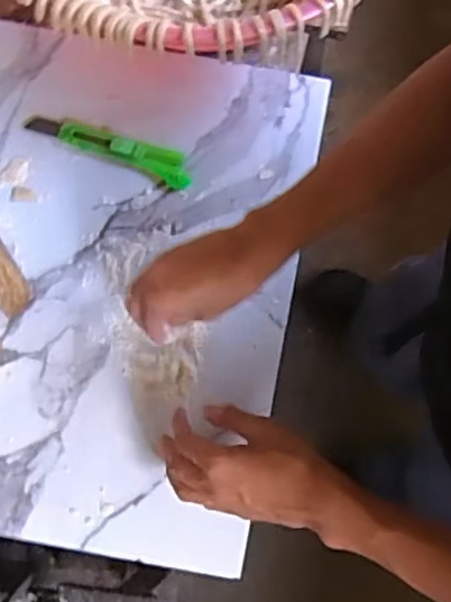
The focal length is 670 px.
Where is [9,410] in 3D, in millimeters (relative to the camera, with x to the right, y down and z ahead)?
(-194, 98, 636)

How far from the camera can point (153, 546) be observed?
601mm

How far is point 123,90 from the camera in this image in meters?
0.712

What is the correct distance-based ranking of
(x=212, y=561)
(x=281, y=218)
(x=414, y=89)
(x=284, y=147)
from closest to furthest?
(x=414, y=89) → (x=281, y=218) → (x=212, y=561) → (x=284, y=147)

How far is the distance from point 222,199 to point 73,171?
153 mm

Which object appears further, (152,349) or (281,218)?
(152,349)

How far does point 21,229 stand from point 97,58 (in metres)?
0.202

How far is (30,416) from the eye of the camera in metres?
0.635

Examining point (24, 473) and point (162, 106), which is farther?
point (162, 106)

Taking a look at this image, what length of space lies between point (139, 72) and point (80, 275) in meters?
0.232

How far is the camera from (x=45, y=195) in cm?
68.6

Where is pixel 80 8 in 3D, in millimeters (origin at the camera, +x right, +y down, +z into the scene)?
(-133, -269, 617)

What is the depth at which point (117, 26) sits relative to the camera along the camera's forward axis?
2.022 feet

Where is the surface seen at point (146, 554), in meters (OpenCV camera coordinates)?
(-0.066, 0.216, 0.600)

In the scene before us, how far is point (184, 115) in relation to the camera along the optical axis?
70.0cm

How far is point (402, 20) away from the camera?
179.3 cm

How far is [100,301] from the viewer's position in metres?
0.657

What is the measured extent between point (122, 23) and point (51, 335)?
11.68 inches

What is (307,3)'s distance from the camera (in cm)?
60.7

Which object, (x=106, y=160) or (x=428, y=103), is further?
(x=106, y=160)

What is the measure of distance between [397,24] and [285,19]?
4.451 feet

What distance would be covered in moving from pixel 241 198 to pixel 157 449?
25.5cm

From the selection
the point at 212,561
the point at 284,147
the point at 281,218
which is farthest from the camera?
the point at 284,147
